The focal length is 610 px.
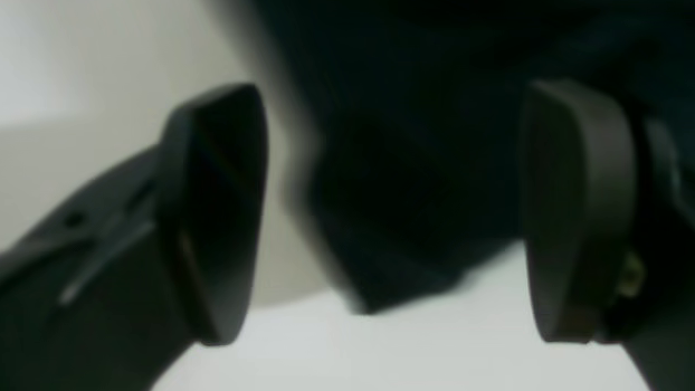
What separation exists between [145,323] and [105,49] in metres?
0.10

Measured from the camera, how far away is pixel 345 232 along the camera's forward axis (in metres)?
0.15

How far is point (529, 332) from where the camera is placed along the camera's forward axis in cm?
17.2

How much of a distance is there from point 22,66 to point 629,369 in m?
0.18

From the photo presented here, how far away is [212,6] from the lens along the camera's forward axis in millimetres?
150

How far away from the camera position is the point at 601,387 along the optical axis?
6.90 inches

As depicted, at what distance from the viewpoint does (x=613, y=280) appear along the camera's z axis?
3.19 inches

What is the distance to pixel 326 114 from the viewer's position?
13.9 centimetres

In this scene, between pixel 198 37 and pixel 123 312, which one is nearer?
pixel 123 312

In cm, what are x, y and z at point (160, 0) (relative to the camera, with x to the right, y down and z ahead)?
(-4.7, -4.9, 15.5)

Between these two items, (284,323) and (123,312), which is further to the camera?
(284,323)

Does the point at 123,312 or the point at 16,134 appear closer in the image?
the point at 123,312

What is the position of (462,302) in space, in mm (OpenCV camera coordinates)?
(33, 30, 171)

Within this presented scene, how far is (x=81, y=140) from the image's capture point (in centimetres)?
16.5

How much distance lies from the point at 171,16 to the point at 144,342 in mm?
96

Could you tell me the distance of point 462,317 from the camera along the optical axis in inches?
6.76

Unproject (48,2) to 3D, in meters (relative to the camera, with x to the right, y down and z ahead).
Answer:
(-0.074, -0.048, 0.157)

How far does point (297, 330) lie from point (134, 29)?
3.57 inches

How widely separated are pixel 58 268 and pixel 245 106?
4.5 cm

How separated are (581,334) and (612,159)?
27mm

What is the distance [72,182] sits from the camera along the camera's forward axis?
16.8cm
